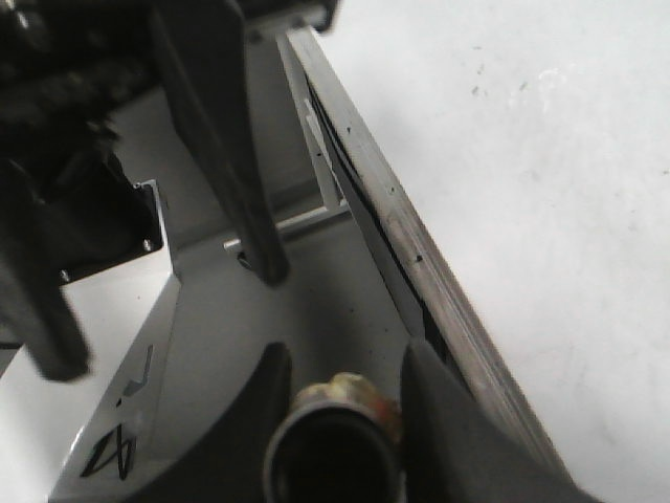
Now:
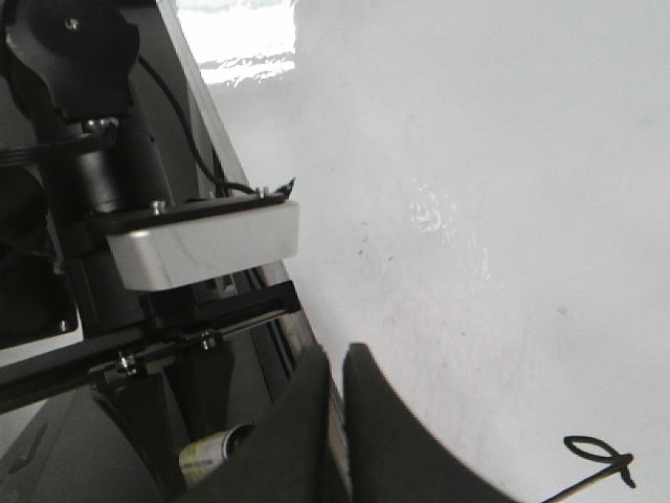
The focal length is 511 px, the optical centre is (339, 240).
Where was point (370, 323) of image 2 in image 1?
[498, 186]
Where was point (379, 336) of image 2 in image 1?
[516, 202]
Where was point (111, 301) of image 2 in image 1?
moved
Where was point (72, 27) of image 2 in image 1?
moved
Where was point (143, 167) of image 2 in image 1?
moved
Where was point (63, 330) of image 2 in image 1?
[148, 250]
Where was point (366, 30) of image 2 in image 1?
out of view
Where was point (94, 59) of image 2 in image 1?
moved
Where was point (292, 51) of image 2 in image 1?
out of view
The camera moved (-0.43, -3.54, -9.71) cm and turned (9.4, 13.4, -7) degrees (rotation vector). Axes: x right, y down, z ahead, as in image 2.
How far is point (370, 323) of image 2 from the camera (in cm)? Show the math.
Same point in image 1: (498, 186)
Lens distortion: small
With the camera's turn undone = (498, 186) rotated by (-9.4, -13.4, 7) degrees = (374, 283)
Parallax in y = 283 - 323 = -40 px
Pixels from centre = 283 - 240 = 43 px
Depth = (focal length · move down - pixels from centre · move ahead) / parallax = (511 · (-3.54) - 43 · (-9.71)) / (-40) = (-1808.94 - (-417.53)) / (-40) = -1391.41 / (-40) = 34.8 cm
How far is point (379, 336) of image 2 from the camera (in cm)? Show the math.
Same point in image 1: (516, 202)
Lens distortion: small
With the camera's turn undone = (516, 202) rotated by (-9.4, -13.4, 7) degrees = (389, 300)
Parallax in y = 300 - 336 = -36 px
Pixels from centre = 300 - 240 = 60 px
Depth = (focal length · move down - pixels from centre · move ahead) / parallax = (511 · (-3.54) - 60 · (-9.71)) / (-36) = (-1808.94 - (-582.6)) / (-36) = -1226.34 / (-36) = 34.1 cm
